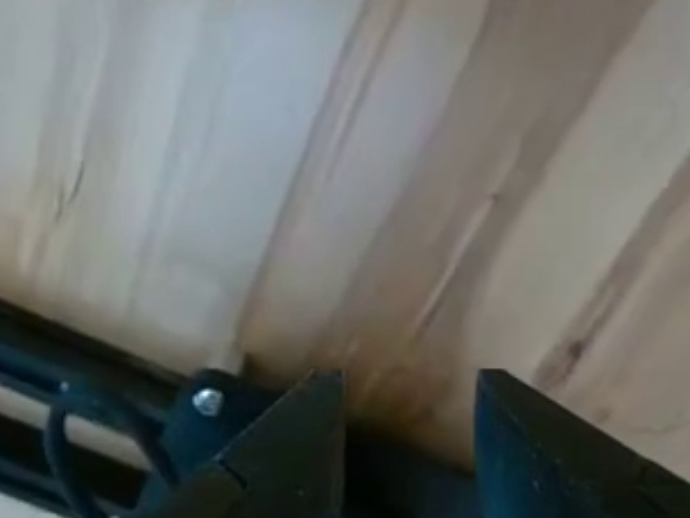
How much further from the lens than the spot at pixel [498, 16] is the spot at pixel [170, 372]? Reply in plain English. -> By about 71 mm.
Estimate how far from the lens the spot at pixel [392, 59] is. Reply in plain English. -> The camera is 205 mm from the spot at pixel [392, 59].
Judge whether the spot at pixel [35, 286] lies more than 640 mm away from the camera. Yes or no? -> no
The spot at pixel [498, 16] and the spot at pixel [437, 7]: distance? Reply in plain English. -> approx 16 mm
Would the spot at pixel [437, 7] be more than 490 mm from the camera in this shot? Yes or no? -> no
